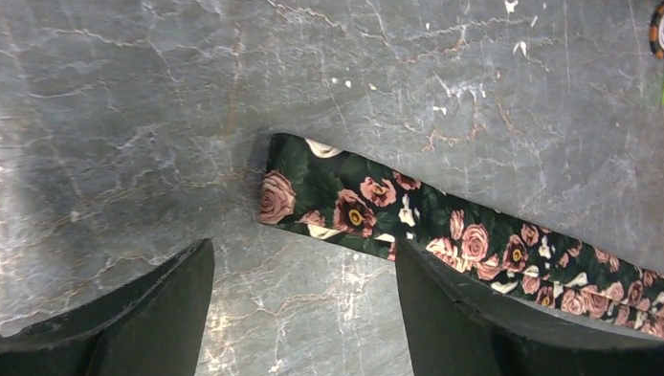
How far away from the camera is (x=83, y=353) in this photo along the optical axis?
0.060 metres

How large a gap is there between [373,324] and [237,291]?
7.8 centimetres

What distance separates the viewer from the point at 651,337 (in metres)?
0.378

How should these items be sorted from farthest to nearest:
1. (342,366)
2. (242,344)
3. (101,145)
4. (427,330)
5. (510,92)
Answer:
(510,92) → (342,366) → (242,344) → (101,145) → (427,330)

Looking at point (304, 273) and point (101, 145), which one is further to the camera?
point (304, 273)

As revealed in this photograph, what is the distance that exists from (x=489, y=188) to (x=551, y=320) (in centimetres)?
17.4

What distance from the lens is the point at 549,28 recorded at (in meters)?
0.258

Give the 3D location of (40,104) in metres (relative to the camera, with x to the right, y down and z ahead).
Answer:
(-0.093, -0.027, 0.127)

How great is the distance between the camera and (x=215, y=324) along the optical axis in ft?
0.547

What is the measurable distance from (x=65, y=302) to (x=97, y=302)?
0.066m

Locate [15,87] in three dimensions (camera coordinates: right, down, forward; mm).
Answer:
(-99, -31, 123)

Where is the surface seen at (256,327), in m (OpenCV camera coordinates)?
(-0.033, 0.061, 0.177)

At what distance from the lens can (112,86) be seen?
0.138 metres

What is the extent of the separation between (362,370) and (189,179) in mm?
132

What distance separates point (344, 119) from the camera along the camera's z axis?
18.8 centimetres

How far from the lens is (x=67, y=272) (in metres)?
0.136

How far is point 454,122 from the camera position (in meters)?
0.225

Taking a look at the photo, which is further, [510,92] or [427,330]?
[510,92]

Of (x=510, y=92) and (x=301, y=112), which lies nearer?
(x=301, y=112)

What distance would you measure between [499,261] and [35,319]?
22.5cm

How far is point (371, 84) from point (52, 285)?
15.2 centimetres

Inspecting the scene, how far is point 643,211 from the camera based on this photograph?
35.1cm

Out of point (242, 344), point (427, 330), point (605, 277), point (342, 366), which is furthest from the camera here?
point (605, 277)
